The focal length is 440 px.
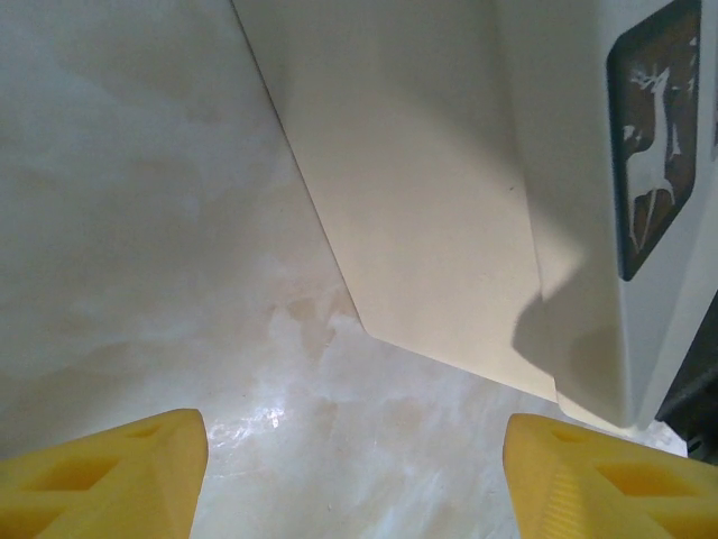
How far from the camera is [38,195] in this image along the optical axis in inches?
3.44

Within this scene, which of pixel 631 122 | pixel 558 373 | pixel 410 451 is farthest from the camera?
pixel 410 451

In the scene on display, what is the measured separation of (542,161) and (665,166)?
26mm

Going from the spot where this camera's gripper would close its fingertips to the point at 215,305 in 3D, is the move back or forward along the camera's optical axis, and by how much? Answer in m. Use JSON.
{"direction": "forward", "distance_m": 0.022}

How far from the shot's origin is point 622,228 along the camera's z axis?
0.221ft

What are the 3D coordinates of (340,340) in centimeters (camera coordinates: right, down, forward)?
(-0.4, 2.2, 14.6)

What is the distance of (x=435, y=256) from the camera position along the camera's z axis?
0.10m

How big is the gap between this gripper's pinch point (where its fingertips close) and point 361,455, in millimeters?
74

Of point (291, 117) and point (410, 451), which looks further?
point (410, 451)

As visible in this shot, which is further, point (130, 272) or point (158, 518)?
point (130, 272)

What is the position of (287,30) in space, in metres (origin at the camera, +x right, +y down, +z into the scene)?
(-0.014, -0.054, 0.097)

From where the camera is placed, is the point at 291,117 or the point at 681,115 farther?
the point at 291,117

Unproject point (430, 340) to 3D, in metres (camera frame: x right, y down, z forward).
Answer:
(0.022, 0.019, 0.126)

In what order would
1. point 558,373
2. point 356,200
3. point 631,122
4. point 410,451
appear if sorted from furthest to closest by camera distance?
point 410,451 > point 356,200 > point 558,373 > point 631,122

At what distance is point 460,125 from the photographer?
77 mm

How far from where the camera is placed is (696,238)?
0.10 metres

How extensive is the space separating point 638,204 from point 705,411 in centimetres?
14.3

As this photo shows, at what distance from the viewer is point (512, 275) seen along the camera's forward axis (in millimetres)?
86

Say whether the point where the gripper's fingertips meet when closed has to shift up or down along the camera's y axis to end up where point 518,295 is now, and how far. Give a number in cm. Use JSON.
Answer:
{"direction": "up", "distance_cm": 3.0}

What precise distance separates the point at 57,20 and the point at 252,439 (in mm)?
111

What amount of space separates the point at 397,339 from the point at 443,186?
0.06 metres

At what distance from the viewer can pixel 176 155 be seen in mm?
104

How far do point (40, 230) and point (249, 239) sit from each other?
4.7 centimetres

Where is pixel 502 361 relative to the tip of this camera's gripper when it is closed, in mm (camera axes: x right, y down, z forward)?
(35, -14, 10)

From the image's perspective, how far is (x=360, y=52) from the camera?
8.5 centimetres

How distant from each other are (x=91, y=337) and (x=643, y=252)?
0.11 m

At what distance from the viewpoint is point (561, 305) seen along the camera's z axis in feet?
0.26
